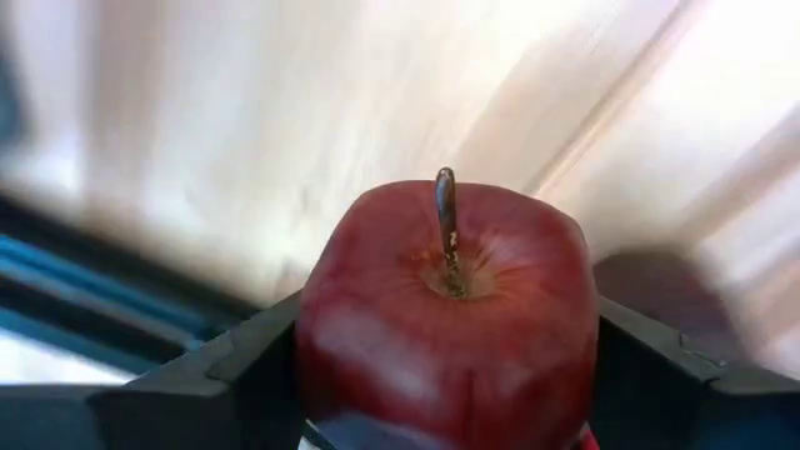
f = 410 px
1. Need depth of the apple at (446, 311) from the camera. (Unit: millimeters)
78mm.
